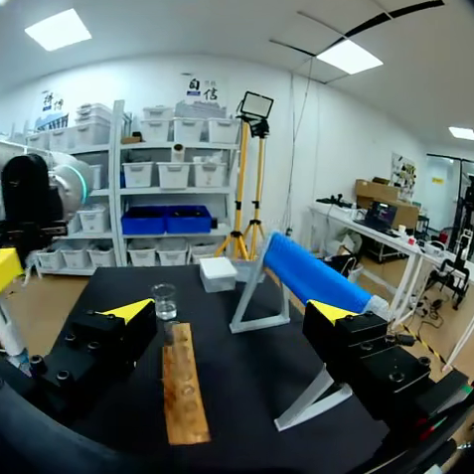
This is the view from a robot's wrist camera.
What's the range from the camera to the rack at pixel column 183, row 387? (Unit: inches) I'd estimate 9.8 in.
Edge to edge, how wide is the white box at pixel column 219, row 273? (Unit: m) roughly 0.119 m
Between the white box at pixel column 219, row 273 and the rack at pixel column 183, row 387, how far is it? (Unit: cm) I get 42.5 cm.
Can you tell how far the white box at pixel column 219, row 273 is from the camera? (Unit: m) About 0.660 m from the camera.
